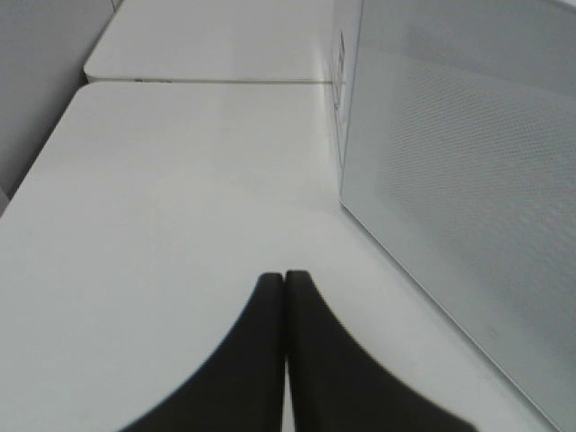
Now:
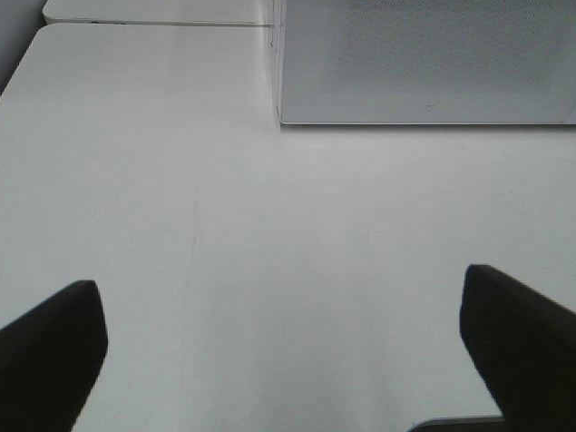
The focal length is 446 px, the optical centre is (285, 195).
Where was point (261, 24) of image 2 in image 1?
[321, 81]
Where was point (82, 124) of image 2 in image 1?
[115, 206]
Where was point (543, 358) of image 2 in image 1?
on the gripper
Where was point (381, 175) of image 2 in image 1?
hidden
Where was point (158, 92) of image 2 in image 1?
[204, 164]
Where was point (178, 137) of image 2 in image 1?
[225, 224]
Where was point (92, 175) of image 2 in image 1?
[120, 276]
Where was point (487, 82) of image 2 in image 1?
out of view
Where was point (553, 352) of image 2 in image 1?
on the gripper
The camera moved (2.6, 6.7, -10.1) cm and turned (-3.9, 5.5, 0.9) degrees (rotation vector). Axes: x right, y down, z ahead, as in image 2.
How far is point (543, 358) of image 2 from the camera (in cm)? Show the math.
Same point in image 1: it moves with the camera, so can't triangulate
Depth by eye ≈ 8.9 cm
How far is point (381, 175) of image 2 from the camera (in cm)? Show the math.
Same point in image 1: hidden, so can't triangulate
Depth by eye ≈ 48.9 cm
